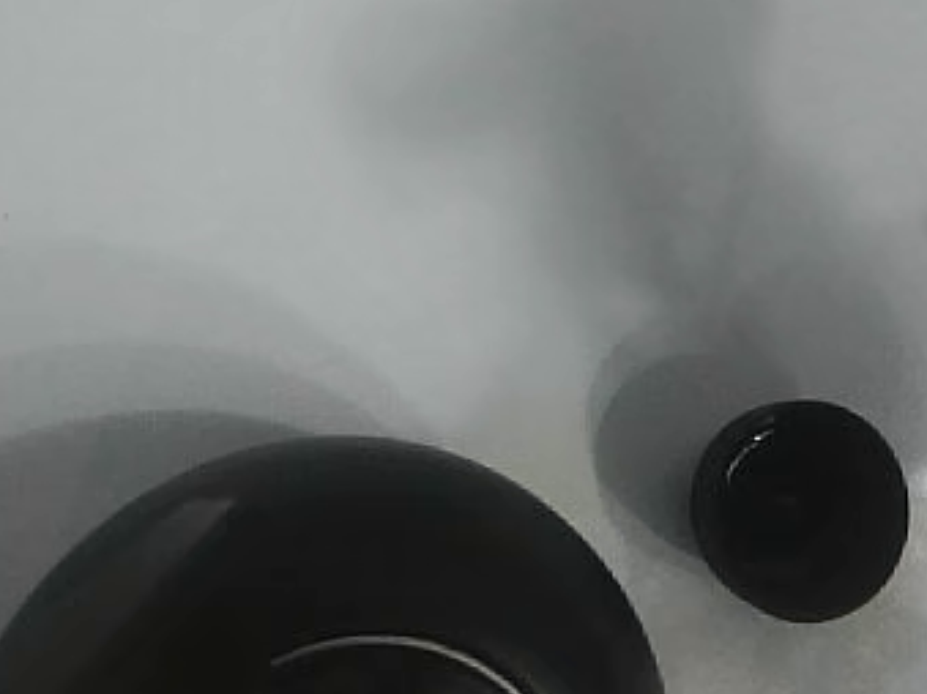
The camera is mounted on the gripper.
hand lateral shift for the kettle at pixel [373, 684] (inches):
left: 1.6
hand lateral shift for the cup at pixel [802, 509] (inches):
right: 2.0
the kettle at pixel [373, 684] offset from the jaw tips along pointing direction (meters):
0.097
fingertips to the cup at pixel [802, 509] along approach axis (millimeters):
199
